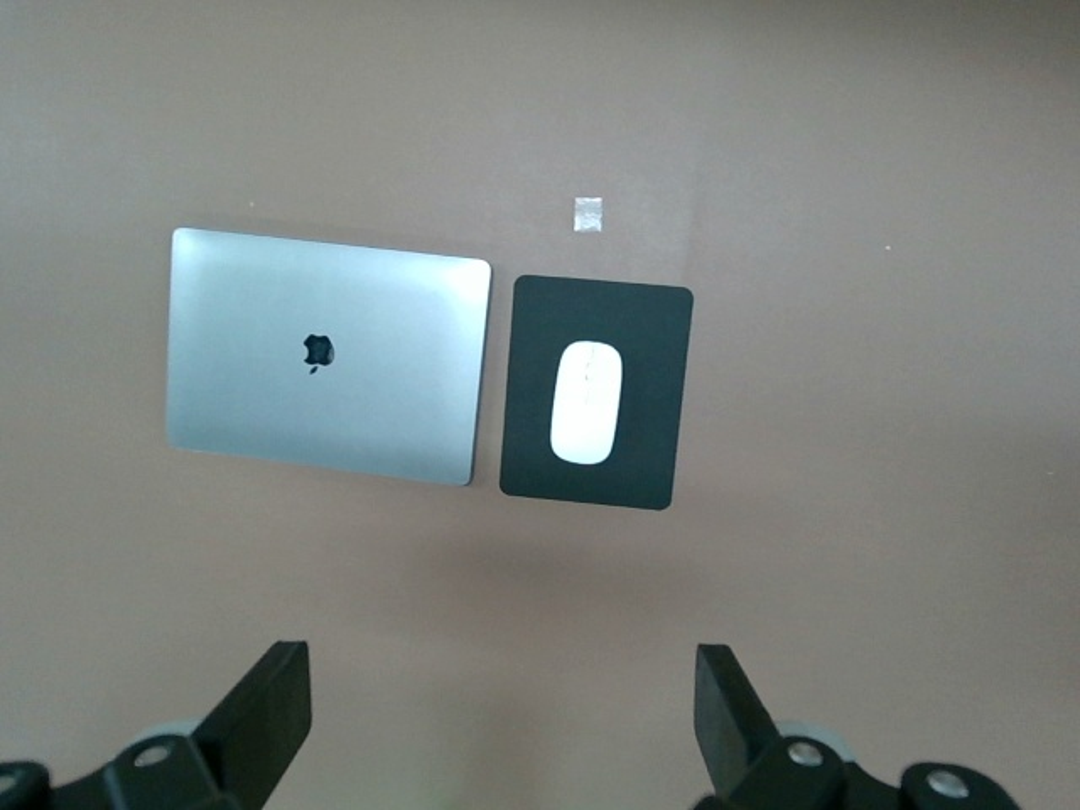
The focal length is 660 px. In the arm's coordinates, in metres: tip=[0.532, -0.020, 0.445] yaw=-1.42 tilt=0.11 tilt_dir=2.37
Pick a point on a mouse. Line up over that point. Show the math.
Mouse: pixel (586, 404)
Going straight down, the gripper lands at: (578, 403)
Offset right in the picture ≈ 0.007 m
Offset up in the picture ≈ -0.001 m
Picture right, in the arm's axes = (cos(yaw), sin(yaw)) = (cos(-1.42), sin(-1.42)) = (0.150, -0.989)
Picture up, in the arm's axes = (-sin(yaw), cos(yaw)) = (0.989, 0.150)
Move = offset right × picture right + offset up × picture up = 0.007 × (0.150, -0.989) + (-0.001) × (0.989, 0.150) = (0.000, -0.007) m
New position = tip + move = (0.532, -0.020) + (0.000, -0.007) = (0.532, -0.027) m
Distance to move = √(0.000² + (-0.007)²) = 0.007 m
Lined up before moving (within 0.02 m)? 0.007 < 0.02, so yes
